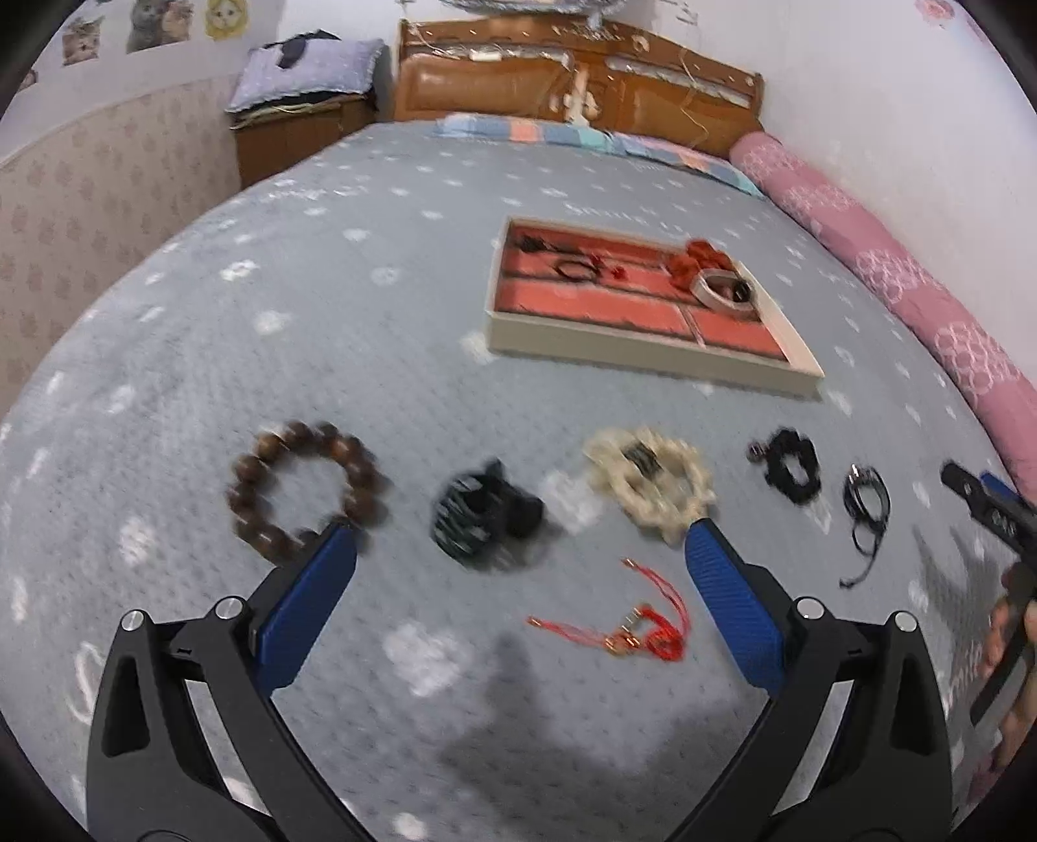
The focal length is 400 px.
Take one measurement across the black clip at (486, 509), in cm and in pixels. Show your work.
Physical span ≈ 5.2 cm
Endpoints: (432, 536), (526, 491)
Apparent span = √((526 − 432)² + (536 − 491)²) = 104 px
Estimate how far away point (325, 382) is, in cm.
26.4
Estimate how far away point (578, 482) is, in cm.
23.5
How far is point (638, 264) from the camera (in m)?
0.460
